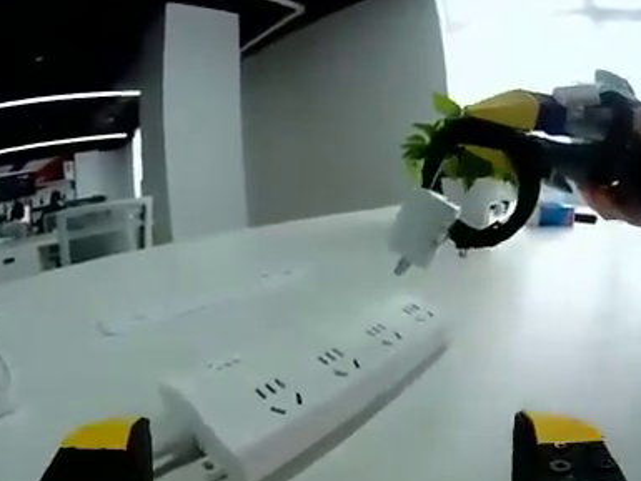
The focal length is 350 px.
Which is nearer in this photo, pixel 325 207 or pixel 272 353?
pixel 272 353

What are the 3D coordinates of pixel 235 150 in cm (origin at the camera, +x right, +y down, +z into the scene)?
(-71.3, -75.9, 285.5)

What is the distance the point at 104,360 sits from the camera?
25.3 cm

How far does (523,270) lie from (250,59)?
371.2 cm

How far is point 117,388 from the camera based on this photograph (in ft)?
0.693

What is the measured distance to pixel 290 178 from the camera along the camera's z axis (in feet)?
10.758

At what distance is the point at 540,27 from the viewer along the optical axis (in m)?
1.658

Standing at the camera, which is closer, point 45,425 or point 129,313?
point 45,425

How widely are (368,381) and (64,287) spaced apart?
1.898 feet

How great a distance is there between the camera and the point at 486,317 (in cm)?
29.9

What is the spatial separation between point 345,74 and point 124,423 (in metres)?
2.972

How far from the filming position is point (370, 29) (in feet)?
8.009

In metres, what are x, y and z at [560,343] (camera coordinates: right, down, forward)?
(0.193, 0.081, 0.228)

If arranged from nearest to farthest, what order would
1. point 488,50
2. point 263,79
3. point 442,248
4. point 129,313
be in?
point 129,313, point 442,248, point 488,50, point 263,79

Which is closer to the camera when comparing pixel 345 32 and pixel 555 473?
pixel 555 473

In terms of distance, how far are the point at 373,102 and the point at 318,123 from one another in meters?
0.575

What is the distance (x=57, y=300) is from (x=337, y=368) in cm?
47.8

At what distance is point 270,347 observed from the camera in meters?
0.205

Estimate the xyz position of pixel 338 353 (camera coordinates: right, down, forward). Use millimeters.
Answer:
(11, 66, 200)

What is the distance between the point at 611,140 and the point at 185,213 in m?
2.752

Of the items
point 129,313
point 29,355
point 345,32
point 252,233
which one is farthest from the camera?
point 345,32

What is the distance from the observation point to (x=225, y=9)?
8.444ft

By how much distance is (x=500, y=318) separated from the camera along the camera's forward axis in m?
0.291
